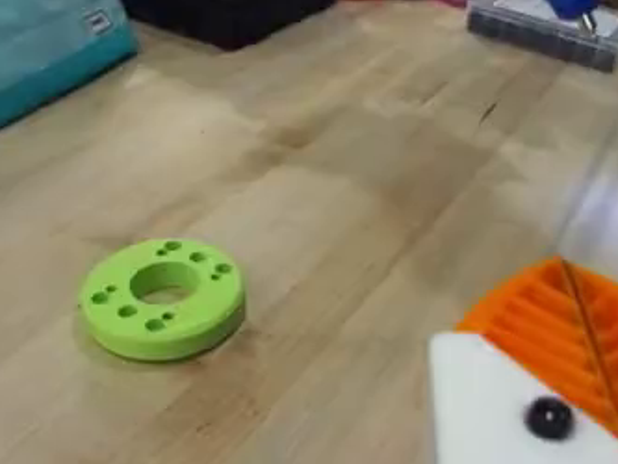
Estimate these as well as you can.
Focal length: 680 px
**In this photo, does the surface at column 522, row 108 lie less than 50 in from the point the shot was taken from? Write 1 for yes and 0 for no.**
1

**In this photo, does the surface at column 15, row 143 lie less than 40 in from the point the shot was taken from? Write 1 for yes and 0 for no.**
1

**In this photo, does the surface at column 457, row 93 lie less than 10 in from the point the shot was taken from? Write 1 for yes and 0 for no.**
0

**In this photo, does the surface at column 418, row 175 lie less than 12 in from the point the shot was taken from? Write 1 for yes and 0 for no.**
0

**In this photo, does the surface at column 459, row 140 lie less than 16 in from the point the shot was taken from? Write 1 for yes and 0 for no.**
0

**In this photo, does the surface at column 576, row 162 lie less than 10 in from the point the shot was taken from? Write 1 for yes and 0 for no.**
0

